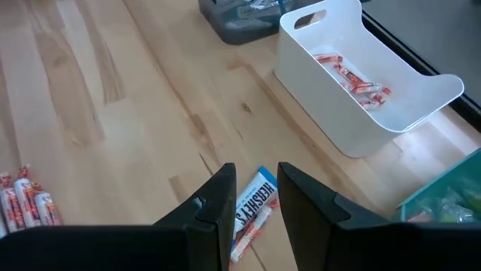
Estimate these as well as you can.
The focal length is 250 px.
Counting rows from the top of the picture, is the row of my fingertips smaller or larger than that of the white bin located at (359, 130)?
larger

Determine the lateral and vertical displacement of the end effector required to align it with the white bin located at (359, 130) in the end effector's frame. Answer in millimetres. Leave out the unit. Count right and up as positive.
116, -31

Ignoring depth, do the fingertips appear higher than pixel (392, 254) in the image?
yes

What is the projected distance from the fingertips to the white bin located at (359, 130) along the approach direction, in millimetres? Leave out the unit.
145

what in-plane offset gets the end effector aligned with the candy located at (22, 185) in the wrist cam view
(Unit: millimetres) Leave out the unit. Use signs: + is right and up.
-227, -78

